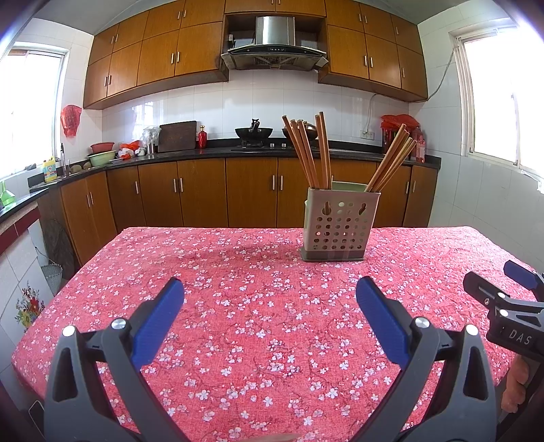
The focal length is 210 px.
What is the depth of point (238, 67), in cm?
153.5
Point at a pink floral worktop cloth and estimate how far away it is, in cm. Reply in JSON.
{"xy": [271, 345], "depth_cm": 20.8}
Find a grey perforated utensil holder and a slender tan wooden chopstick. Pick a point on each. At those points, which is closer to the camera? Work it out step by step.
Grey perforated utensil holder: at (339, 217), depth ≈ 34.3 cm
Slender tan wooden chopstick: at (301, 128), depth ≈ 25.3 cm
Comparison: 25.3 < 34.3
Closer to the camera: slender tan wooden chopstick
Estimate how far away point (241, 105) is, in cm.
173.2
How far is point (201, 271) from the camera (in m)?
0.336
